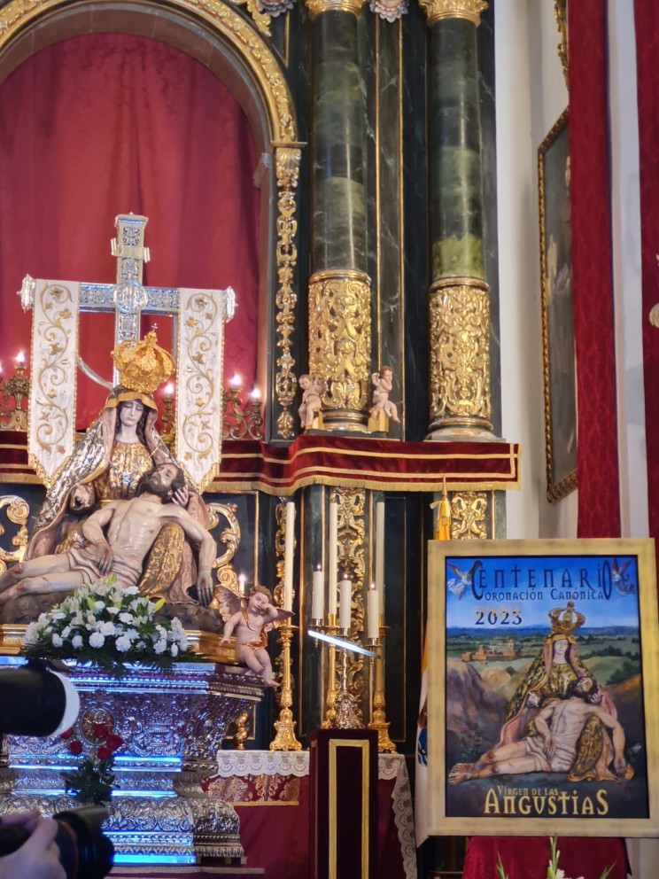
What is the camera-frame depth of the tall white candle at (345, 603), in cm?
853.1
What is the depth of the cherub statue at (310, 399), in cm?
957.8
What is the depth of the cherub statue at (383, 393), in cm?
963.3
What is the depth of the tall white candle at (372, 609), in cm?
852.3
